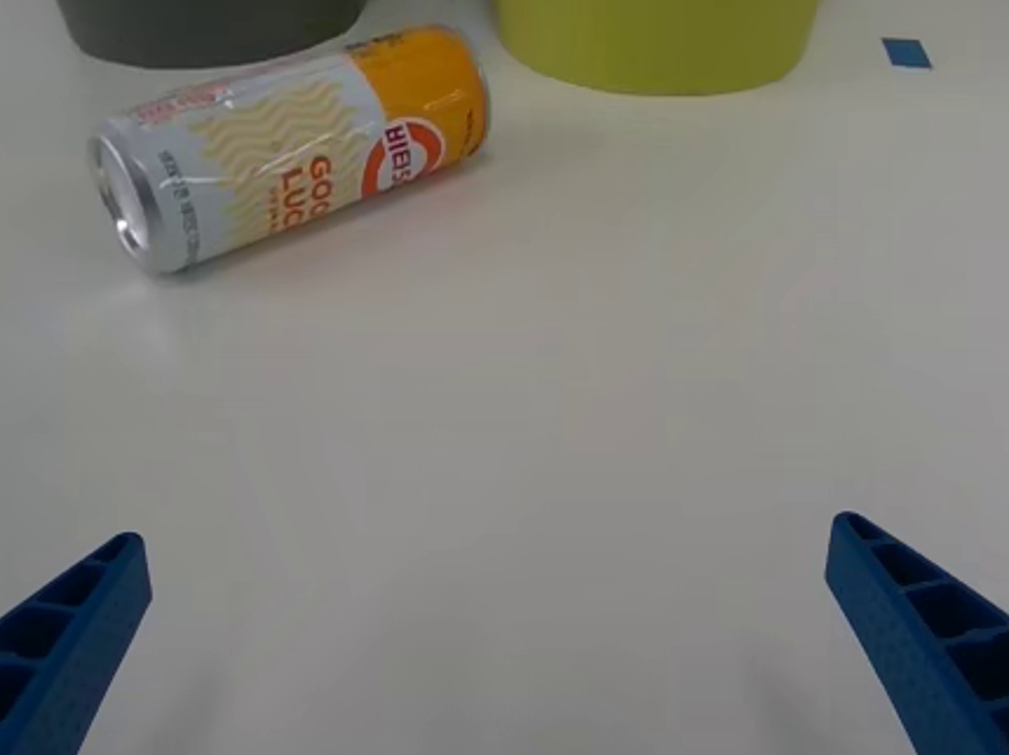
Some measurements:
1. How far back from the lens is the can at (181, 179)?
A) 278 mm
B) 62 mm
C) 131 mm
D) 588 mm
A
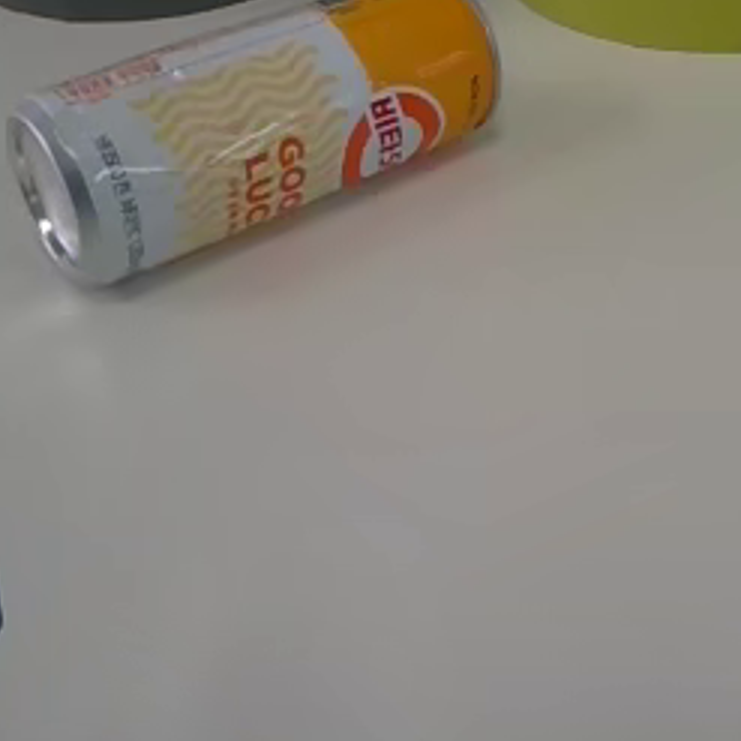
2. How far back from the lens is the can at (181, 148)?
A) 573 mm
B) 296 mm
B
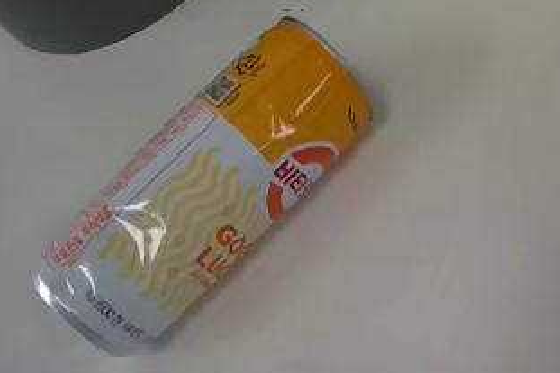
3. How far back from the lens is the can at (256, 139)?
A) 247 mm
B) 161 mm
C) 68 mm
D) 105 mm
A
